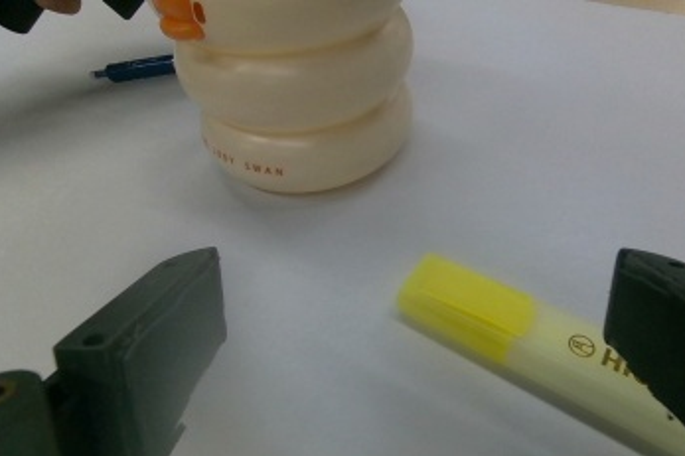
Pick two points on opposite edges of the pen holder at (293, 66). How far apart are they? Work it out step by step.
Real size ≈ 9.5 cm
Opposite edges: (188, 96), (407, 96)
Size in the image = 407 − 188 = 219 px
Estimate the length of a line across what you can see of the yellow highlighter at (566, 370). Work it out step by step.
Real size ≈ 2.5 cm
Opposite edges: (551, 399), (591, 326)
Size in the image = √((591 − 551)² + (399 − 326)²) = 83 px
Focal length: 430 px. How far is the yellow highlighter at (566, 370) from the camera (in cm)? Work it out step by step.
Distance from the camera = focal length × real size / size in the image = 430 × 2.5 / 83 = 13.0 cm
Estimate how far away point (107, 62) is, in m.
0.306
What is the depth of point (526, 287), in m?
0.157
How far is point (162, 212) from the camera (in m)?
0.195
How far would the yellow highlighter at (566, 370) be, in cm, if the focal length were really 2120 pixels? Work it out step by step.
Distance from the camera = focal length × real size / size in the image = 2120 × 2.5 / 83 = 63.9 cm
